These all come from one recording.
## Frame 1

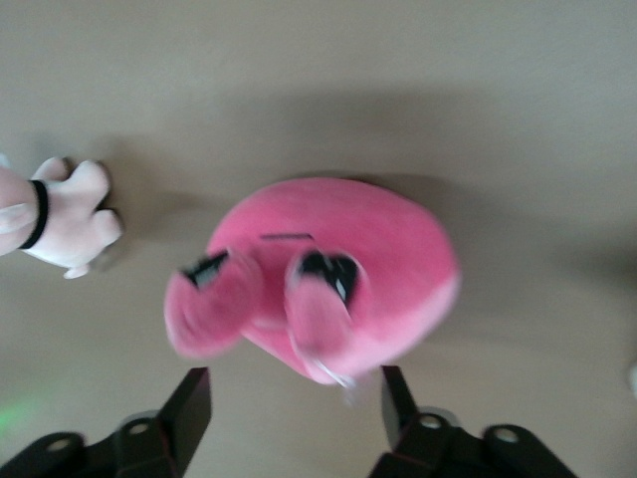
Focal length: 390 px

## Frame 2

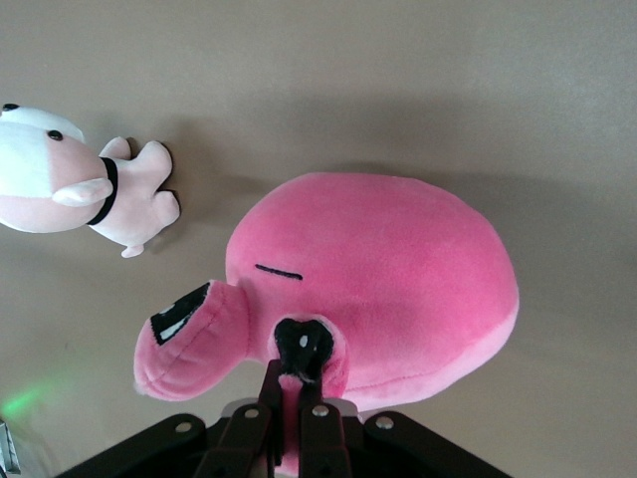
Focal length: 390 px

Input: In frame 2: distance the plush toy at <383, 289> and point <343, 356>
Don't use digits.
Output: two inches
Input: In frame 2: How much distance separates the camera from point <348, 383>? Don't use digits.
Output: seven inches
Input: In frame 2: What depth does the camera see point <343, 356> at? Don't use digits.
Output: six inches
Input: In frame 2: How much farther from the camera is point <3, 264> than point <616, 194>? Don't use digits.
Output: fifteen inches
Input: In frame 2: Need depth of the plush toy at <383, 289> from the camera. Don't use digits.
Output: seven inches
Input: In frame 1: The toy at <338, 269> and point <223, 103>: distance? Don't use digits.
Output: ten inches
